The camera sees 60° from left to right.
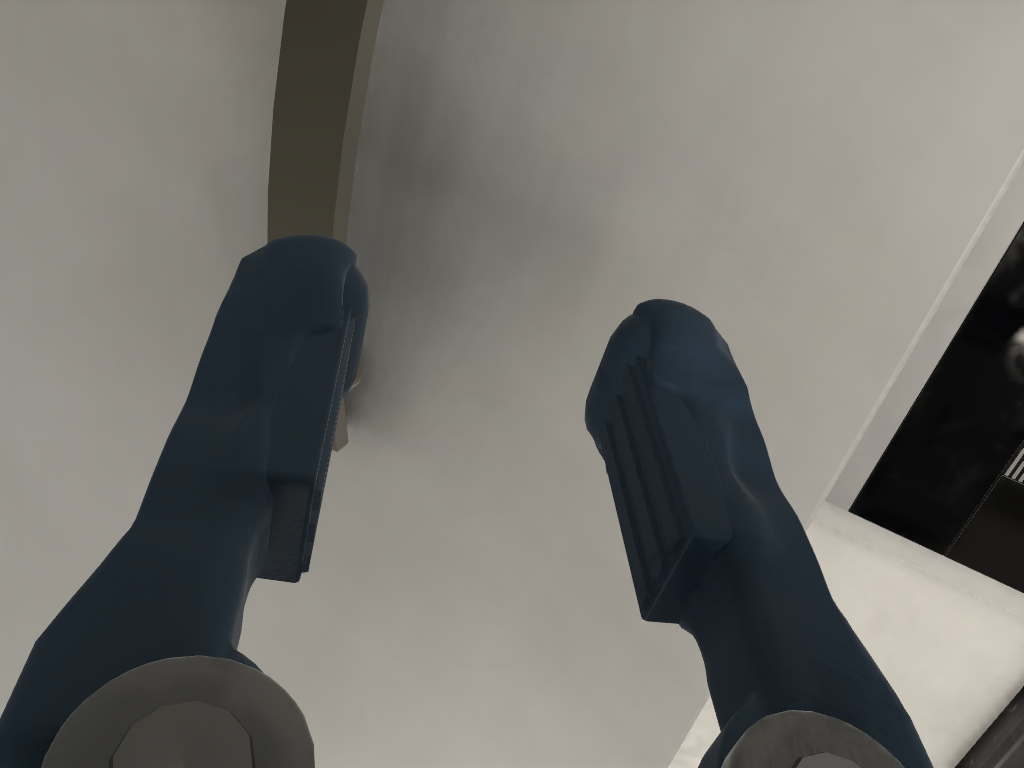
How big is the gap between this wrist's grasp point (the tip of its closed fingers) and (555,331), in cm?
6.3

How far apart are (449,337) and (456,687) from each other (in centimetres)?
10.0

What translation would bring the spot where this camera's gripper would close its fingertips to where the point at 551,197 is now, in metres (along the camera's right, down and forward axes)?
(0.012, -0.031, 0.051)

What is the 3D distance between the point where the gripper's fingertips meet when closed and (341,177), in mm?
49

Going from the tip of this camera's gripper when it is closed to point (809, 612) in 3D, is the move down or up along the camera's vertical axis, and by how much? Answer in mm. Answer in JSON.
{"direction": "down", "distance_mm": 29}

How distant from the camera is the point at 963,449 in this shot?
23.35 inches

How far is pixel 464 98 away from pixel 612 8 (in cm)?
3.3

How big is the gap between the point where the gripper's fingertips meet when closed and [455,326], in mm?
72

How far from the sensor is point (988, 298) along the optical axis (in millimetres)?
552

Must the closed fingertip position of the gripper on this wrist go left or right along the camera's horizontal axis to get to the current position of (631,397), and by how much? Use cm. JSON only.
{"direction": "right", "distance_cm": 1.9}

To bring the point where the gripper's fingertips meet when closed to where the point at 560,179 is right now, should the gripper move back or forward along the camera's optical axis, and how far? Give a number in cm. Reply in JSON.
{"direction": "forward", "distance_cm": 4.9}

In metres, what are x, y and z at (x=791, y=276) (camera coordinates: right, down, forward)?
(0.051, -0.020, 0.162)

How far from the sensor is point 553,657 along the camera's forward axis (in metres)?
0.220

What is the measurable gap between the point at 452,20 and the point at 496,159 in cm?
2.7

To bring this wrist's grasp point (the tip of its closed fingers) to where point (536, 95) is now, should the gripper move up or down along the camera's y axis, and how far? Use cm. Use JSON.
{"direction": "up", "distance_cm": 4.8}

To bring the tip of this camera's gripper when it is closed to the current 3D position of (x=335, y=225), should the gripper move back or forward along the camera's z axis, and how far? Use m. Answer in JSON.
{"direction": "forward", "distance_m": 0.036}

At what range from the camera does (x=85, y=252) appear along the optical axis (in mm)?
228

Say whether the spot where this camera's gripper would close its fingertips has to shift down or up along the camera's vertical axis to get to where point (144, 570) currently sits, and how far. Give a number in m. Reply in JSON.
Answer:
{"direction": "down", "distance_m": 0.021}

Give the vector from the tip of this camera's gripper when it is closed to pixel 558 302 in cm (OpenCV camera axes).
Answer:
(1.4, -1.1, 5.9)

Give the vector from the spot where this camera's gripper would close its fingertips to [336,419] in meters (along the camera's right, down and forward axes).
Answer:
(-0.016, 0.010, -0.021)
